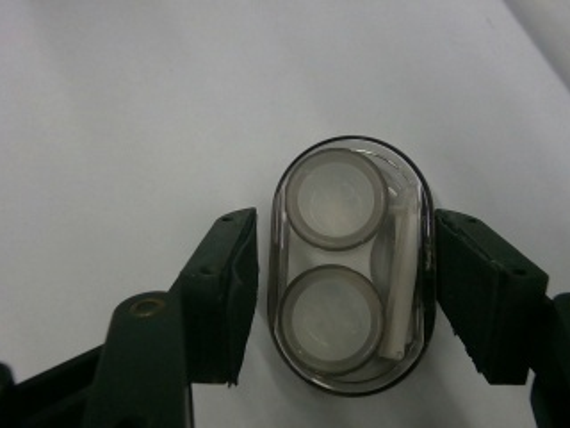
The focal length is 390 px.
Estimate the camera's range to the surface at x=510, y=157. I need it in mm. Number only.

111

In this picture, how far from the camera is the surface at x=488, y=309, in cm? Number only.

6.5

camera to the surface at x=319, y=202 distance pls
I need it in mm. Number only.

99

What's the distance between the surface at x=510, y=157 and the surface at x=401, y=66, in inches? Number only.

1.7

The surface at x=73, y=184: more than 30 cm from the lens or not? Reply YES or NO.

NO

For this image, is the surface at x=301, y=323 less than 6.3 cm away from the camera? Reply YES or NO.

NO

